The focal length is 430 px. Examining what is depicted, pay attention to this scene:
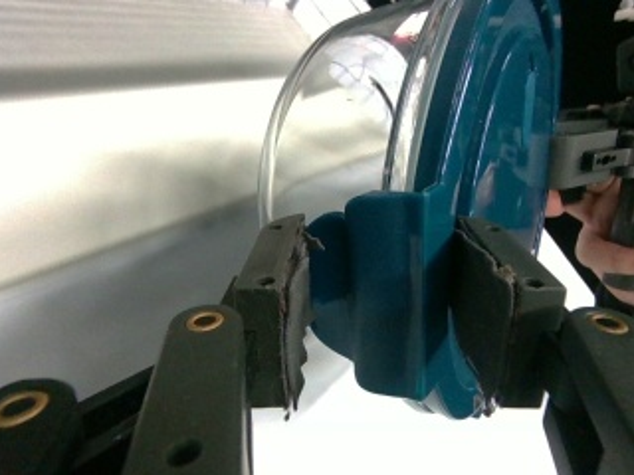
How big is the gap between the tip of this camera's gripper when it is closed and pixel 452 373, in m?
0.035

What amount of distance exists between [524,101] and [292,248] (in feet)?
0.382

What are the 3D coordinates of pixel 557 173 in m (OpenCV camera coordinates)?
(0.107, -0.029, 0.185)

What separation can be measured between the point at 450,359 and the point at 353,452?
0.129 metres

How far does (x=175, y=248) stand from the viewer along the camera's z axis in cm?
21.5

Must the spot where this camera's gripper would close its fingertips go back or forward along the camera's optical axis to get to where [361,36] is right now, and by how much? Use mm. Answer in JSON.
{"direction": "forward", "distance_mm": 34}

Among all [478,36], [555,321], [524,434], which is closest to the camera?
[555,321]

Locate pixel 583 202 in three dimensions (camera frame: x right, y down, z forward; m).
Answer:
(0.171, -0.022, 0.265)

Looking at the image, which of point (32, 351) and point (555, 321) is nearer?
point (555, 321)

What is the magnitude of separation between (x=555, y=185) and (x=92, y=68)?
0.771 feet

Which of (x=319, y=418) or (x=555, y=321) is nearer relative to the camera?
(x=555, y=321)

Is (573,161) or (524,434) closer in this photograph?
(573,161)

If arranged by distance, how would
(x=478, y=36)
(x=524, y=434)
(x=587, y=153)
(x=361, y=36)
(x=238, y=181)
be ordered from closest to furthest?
1. (x=478, y=36)
2. (x=361, y=36)
3. (x=587, y=153)
4. (x=238, y=181)
5. (x=524, y=434)

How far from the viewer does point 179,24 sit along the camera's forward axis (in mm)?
284

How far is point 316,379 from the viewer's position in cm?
22.2

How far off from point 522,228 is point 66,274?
0.632ft

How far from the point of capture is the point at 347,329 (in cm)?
11.4

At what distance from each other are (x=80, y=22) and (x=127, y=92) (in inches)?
1.90

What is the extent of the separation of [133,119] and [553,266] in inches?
16.44

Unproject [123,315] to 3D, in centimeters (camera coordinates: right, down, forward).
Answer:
(-8.1, 3.3, 18.6)

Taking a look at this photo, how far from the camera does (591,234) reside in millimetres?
263

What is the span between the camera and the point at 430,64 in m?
0.096

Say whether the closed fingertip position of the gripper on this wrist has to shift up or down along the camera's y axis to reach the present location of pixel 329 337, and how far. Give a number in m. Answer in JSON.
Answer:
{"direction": "down", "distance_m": 0.021}

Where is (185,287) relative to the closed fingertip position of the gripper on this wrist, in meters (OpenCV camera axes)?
(-0.078, 0.016, 0.095)

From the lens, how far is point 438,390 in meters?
0.106

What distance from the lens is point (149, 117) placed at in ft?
0.760

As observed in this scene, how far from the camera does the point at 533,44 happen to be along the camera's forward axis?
146mm
